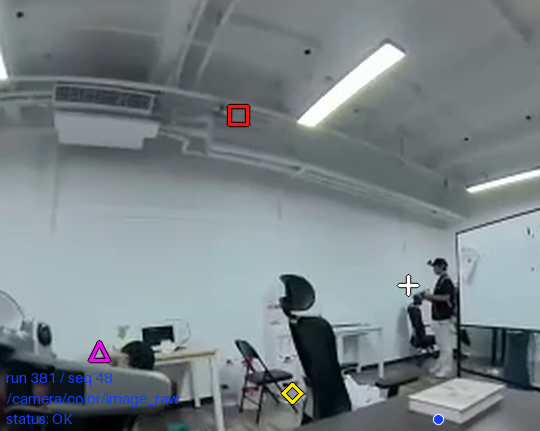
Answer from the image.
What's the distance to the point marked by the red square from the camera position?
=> 373 cm.
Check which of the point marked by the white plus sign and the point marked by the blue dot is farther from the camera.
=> The point marked by the white plus sign.
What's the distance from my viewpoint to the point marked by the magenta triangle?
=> 276 cm.
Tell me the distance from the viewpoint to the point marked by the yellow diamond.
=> 285 cm.
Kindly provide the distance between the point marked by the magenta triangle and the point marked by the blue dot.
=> 321 cm.
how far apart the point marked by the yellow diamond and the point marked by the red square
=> 320 cm.
